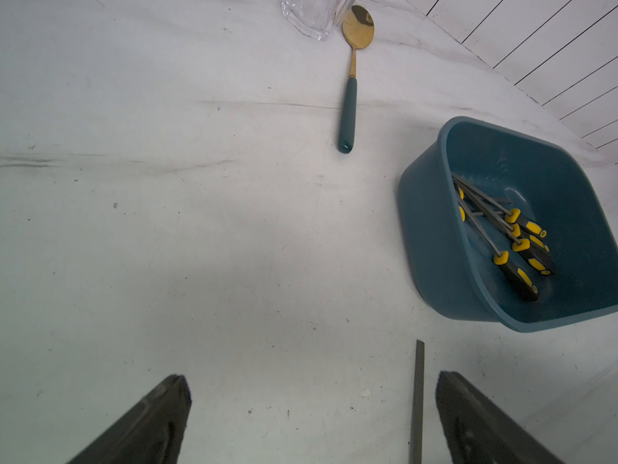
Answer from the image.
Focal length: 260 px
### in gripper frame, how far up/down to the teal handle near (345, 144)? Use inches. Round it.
It's 2 in up.

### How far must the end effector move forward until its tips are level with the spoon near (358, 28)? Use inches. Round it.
About 11 in, forward only.

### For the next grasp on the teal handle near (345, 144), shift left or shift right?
Right, no doubt.

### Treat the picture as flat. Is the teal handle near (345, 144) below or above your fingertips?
In the picture, the teal handle near (345, 144) is above the fingertips.

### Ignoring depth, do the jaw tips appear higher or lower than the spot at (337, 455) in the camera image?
In the camera image, the jaw tips appear higher than the spot at (337, 455).

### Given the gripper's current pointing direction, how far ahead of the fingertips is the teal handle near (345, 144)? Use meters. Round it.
The teal handle near (345, 144): 0.18 m.

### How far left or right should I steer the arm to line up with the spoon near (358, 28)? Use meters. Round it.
It comes to 0.06 m to the right.

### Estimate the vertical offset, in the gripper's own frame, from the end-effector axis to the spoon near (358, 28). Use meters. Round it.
The gripper should go 0.15 m up.

